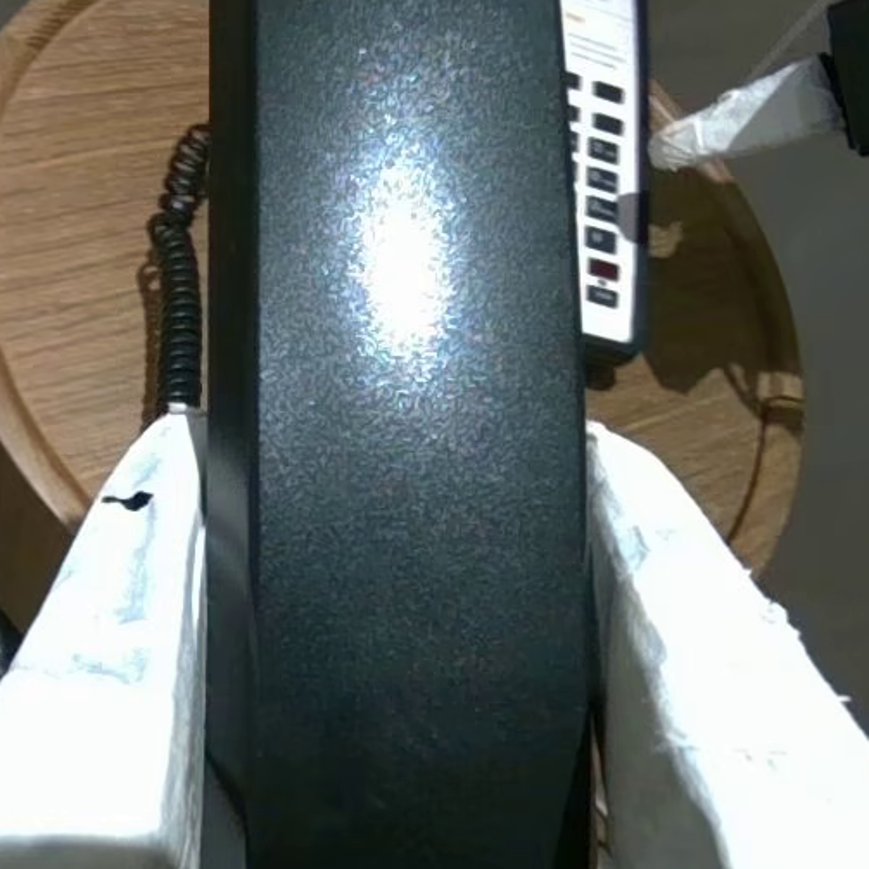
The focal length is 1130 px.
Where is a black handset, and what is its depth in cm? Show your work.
Pixel: (403, 389)
Edge pixels: (210, 485), (584, 464)
Apparent size = √((584 - 210)² + (485 - 464)²) = 375 px
Physical size ≈ 3.2 cm
Distance = focal length × physical size / apparent size = 1130 × 3.2 / 375 = 9.6 cm
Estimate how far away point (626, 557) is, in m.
0.091
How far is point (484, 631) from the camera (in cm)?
9.2
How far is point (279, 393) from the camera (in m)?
0.096
